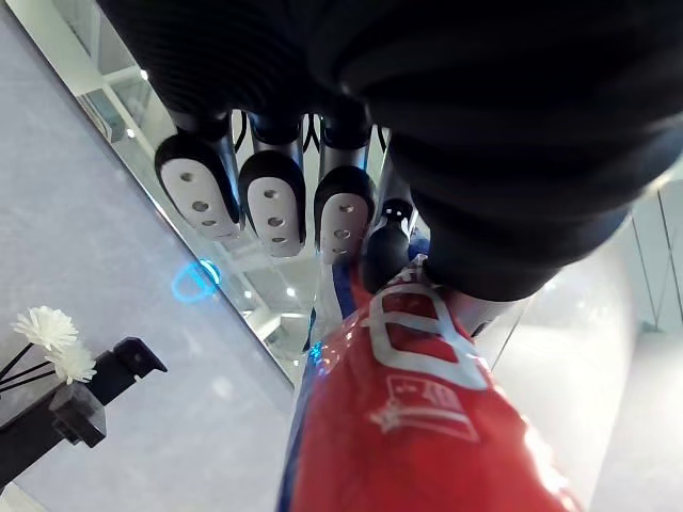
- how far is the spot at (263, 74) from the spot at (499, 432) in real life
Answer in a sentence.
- The direct distance between the spot at (499, 432) and the spot at (263, 74) works out to 3.0 inches.
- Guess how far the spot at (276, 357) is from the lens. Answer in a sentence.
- The photo places the spot at (276, 357) at a depth of 19.1 inches.
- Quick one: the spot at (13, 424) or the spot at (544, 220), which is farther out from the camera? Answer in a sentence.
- Comparing the spot at (544, 220) with the spot at (13, 424), the object at greater depth is the spot at (13, 424).
